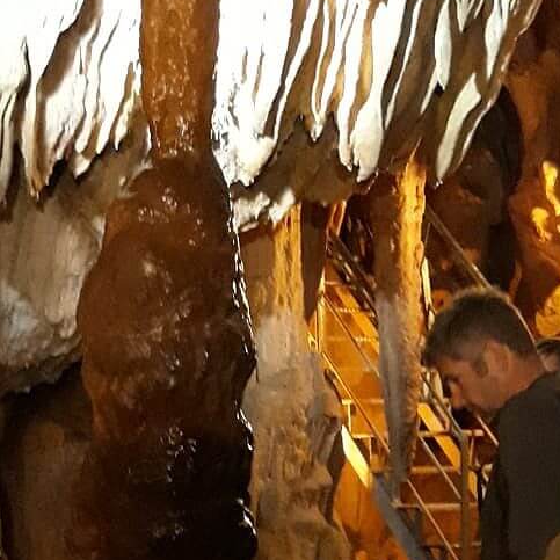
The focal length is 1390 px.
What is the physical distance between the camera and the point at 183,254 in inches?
71.3

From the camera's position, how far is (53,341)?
173 inches

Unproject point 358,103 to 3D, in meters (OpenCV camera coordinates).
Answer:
(0.24, -0.54, 4.26)

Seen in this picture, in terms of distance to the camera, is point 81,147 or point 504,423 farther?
point 81,147

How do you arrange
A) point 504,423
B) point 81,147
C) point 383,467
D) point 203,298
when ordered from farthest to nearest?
point 383,467 → point 81,147 → point 504,423 → point 203,298

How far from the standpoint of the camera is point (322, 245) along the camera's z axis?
5.58 m

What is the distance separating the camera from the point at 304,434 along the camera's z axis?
5.20 meters

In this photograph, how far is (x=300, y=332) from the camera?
5232mm

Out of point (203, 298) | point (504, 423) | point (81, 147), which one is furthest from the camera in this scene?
point (81, 147)

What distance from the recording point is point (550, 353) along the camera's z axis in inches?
156

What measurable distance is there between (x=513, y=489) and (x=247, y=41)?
210 centimetres

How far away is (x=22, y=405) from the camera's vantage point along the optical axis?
4542 millimetres

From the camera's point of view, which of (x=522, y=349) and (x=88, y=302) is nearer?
(x=88, y=302)

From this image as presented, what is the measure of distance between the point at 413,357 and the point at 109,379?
15.2 ft

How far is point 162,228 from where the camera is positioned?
5.95ft

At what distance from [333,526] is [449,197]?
12.4 feet

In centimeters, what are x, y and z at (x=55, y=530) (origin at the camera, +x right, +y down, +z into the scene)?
(-70, 78, 444)

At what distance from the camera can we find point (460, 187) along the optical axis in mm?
8611

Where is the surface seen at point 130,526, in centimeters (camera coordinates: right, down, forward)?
(-19, 31, 179)

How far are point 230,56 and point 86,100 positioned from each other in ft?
1.45

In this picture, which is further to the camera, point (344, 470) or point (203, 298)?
point (344, 470)

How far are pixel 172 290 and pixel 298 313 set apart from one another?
346cm

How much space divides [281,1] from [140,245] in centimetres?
225
